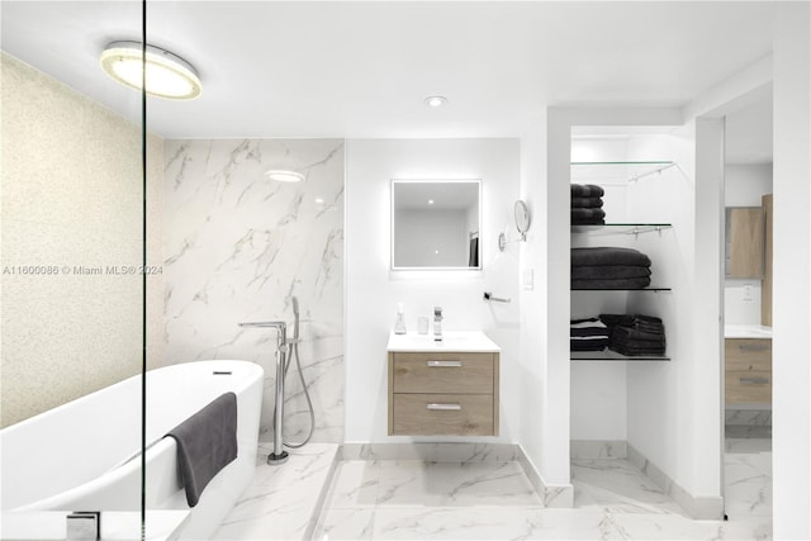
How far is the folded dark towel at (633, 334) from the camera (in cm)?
225.0
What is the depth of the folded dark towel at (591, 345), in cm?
232.4
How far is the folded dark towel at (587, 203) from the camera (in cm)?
226.2
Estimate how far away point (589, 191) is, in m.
2.260
